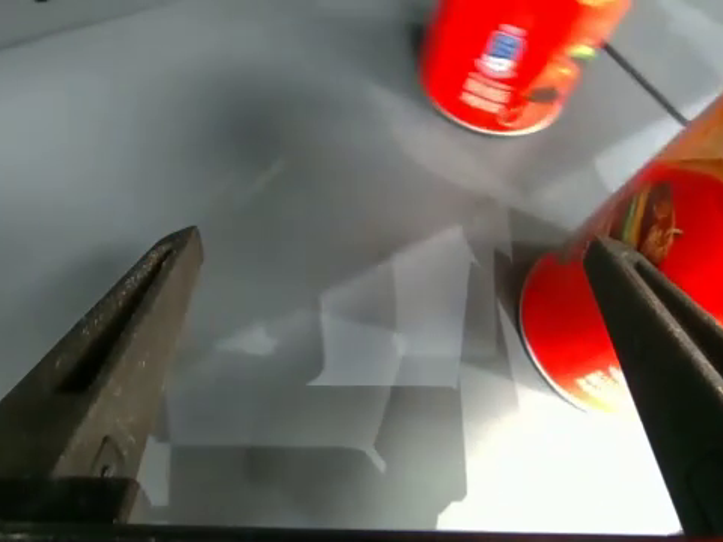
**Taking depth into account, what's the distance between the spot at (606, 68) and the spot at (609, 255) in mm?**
It's about 177 mm.

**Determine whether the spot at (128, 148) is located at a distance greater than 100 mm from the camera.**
Yep.

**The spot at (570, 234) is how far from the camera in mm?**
Depth: 209 mm.

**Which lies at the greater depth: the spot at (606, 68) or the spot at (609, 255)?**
The more distant is the spot at (606, 68).

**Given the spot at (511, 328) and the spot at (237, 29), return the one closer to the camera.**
That would be the spot at (511, 328).

